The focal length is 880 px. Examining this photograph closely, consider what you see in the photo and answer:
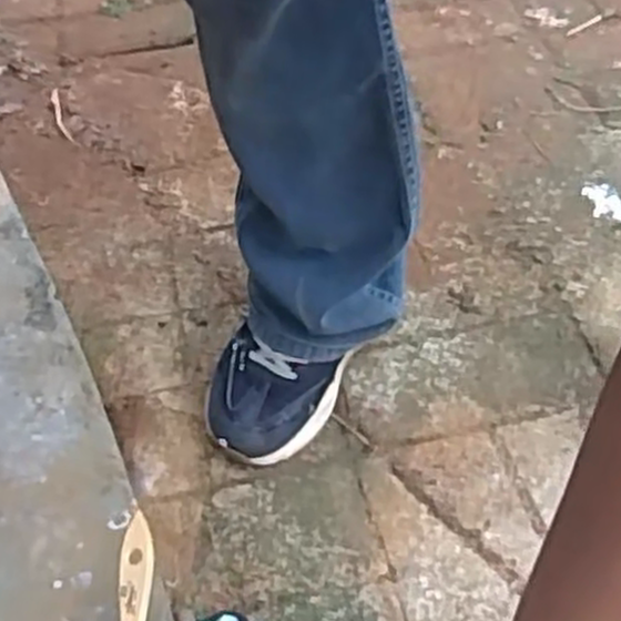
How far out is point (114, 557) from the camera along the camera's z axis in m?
0.599

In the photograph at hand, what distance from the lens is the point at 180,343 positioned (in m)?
0.874

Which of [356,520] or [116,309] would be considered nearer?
[356,520]

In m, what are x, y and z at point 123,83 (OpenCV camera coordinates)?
(-0.246, -0.298, 1.137)

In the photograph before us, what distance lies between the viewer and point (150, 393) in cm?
83.6

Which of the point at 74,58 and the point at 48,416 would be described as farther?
the point at 74,58

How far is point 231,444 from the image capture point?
2.526 ft

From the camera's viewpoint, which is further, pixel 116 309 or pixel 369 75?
pixel 116 309

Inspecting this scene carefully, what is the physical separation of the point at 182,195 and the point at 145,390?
10.69 inches

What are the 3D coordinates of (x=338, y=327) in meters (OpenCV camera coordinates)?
(0.023, 0.014, 0.744)

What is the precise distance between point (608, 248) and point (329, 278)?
0.389 metres

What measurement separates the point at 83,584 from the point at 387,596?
25.7 centimetres

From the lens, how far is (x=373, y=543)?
0.748m

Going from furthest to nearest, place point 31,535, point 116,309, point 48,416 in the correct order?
point 116,309 > point 48,416 > point 31,535

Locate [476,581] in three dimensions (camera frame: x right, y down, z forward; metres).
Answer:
(0.133, 0.219, 0.726)

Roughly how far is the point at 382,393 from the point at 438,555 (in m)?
0.166

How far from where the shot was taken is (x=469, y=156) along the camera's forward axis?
1054mm

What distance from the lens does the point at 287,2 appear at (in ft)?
1.875

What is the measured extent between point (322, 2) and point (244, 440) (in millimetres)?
375

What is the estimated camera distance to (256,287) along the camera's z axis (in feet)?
2.534

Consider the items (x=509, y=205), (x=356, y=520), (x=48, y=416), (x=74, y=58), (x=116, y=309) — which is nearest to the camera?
(x=48, y=416)

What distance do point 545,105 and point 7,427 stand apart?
779 mm

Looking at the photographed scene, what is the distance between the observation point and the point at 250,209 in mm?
786
